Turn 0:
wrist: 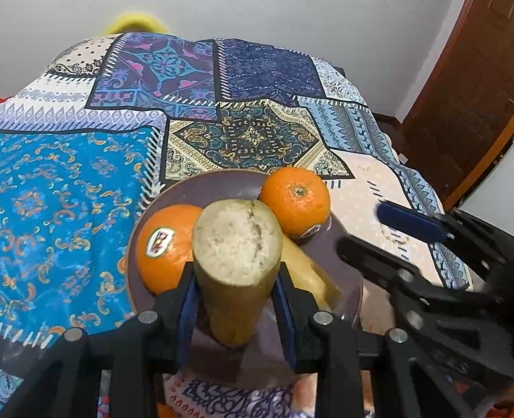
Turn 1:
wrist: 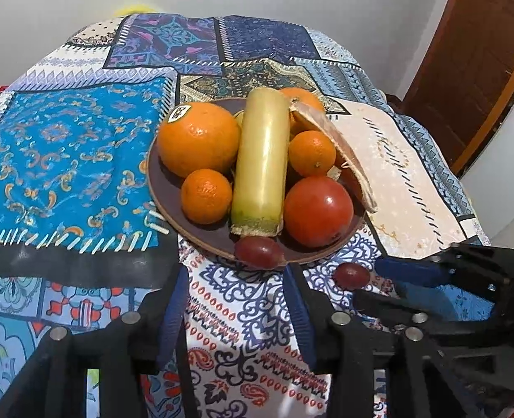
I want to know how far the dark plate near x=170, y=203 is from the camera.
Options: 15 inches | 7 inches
7 inches
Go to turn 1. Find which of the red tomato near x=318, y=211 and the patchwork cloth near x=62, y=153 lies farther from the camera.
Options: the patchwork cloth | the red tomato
the patchwork cloth
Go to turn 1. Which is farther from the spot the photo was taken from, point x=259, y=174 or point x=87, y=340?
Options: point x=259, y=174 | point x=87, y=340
point x=259, y=174
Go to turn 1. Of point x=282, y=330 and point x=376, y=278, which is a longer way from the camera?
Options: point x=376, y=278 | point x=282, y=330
point x=376, y=278
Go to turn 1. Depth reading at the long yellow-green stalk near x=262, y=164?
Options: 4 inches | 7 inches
7 inches
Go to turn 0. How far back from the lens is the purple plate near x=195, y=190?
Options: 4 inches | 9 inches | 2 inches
9 inches
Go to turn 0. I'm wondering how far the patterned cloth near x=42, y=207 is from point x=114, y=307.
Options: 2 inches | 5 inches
5 inches
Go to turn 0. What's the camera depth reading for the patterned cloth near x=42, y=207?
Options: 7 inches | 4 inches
7 inches
